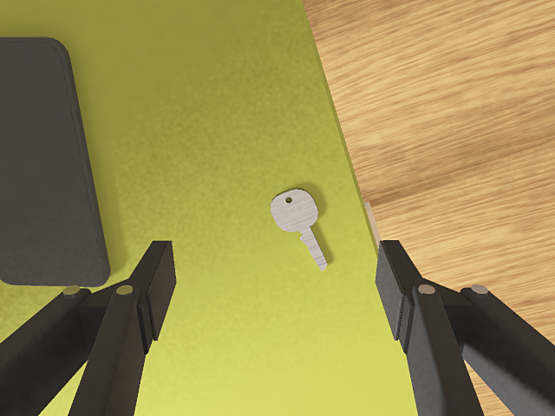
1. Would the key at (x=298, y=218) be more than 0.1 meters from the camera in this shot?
yep
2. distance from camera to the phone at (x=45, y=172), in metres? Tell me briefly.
Roughly 0.264 meters from the viewpoint.
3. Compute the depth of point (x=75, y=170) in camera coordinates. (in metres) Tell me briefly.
Approximately 0.263 meters.
